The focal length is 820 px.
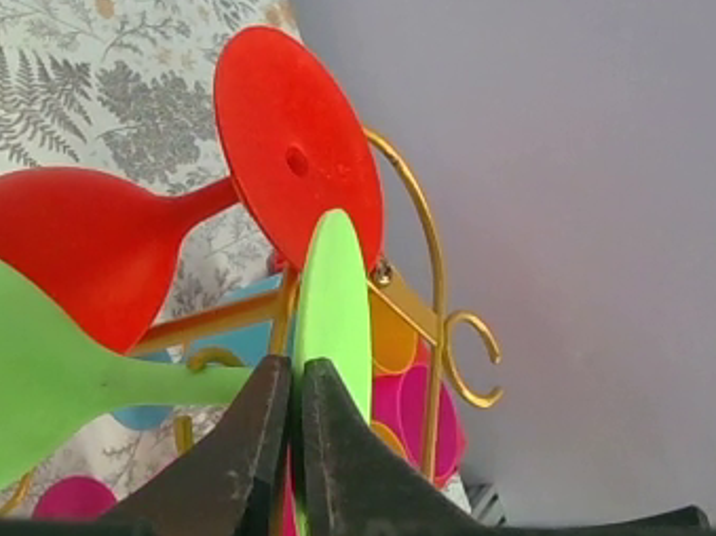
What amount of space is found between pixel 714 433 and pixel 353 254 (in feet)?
2.624

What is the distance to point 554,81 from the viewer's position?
2.819 ft

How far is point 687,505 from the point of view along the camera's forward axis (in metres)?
0.894

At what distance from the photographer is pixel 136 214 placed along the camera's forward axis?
262mm

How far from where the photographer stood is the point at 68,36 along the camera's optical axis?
62.7 cm

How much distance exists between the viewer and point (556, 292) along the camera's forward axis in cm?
90.9

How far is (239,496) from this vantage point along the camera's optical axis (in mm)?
82

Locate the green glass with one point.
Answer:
(338, 304)

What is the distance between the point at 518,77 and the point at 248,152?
0.721m

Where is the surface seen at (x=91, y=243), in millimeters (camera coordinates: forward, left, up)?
(255, 84, 8)

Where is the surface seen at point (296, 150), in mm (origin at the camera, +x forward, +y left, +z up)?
(224, 17, 32)

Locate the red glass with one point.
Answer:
[98,239]

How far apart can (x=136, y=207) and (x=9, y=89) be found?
1.202ft

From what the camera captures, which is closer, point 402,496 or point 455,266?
point 402,496

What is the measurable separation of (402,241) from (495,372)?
0.610ft

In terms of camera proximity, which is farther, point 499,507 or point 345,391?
point 499,507

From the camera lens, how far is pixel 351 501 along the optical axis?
82 mm

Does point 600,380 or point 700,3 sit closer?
point 700,3

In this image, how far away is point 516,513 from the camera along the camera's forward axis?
3.261 feet
